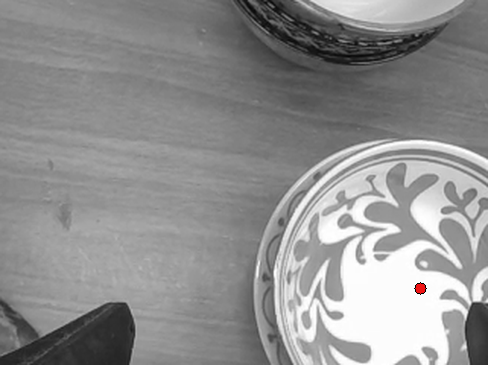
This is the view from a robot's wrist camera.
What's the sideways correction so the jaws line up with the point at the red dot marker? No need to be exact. Roughly 2 inches to the right for the point at the red dot marker.
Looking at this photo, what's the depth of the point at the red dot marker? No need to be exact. Close to 10 inches.
